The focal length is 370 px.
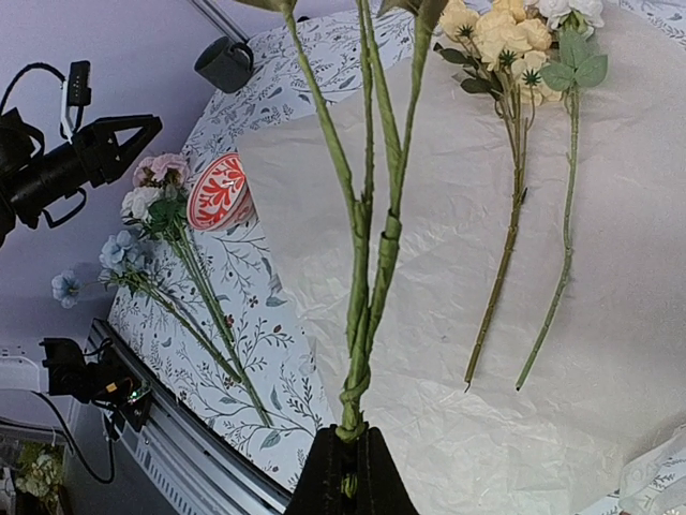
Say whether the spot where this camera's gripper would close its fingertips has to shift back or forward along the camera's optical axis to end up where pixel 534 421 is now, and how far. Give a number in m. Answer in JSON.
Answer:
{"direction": "forward", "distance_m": 0.148}

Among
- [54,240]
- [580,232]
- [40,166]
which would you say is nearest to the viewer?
[580,232]

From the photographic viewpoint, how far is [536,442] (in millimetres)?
235

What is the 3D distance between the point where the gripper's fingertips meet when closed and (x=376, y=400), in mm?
235

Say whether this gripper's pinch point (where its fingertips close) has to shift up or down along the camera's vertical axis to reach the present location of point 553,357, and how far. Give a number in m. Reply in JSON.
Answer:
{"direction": "down", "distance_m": 0.029}

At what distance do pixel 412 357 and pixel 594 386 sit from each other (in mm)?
160

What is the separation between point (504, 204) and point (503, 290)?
0.082m

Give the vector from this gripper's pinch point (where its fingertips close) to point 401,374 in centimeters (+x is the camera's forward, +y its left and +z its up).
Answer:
(21.8, -4.9, -5.3)

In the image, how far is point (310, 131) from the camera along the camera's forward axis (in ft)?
1.489

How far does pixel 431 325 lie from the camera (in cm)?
31.3

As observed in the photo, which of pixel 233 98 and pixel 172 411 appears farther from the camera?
pixel 233 98

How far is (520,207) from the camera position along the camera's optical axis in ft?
1.005

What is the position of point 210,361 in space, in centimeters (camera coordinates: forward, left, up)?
(43.3, 17.2, -13.4)

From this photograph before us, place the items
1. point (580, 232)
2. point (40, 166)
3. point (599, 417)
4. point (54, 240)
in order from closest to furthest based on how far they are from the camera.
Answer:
1. point (599, 417)
2. point (580, 232)
3. point (40, 166)
4. point (54, 240)

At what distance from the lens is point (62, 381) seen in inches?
15.40

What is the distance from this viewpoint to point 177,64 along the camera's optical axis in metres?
0.677

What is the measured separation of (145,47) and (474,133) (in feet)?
2.246

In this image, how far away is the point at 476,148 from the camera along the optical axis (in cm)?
35.0

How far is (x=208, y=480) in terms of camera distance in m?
0.371

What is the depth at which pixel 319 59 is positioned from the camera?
54.5 cm

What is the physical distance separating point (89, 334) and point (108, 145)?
1.738 feet

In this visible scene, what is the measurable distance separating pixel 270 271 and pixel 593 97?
0.419 metres

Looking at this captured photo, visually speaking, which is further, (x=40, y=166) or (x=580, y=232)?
(x=40, y=166)

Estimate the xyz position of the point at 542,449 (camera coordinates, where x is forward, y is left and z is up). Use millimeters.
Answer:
(230, -155, -151)

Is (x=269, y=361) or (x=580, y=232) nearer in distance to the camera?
(x=580, y=232)

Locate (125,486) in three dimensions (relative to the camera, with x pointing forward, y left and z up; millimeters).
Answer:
(440, 358, -376)

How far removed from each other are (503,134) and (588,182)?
0.103 m
